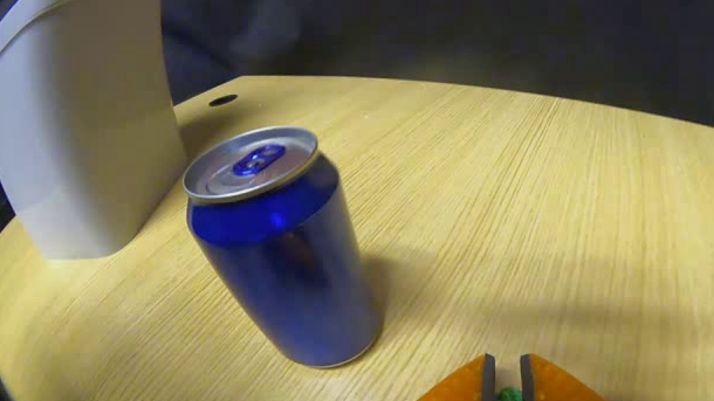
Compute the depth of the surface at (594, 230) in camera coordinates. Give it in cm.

That's 20.7 cm.

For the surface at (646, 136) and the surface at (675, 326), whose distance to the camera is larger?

The farther one is the surface at (646, 136).

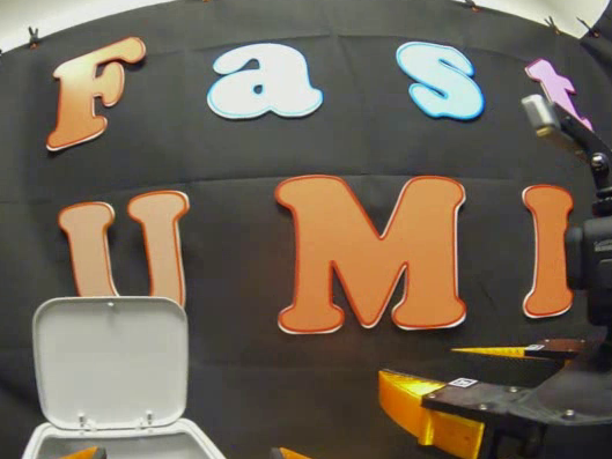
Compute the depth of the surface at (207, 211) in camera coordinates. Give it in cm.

That's 71.9 cm.

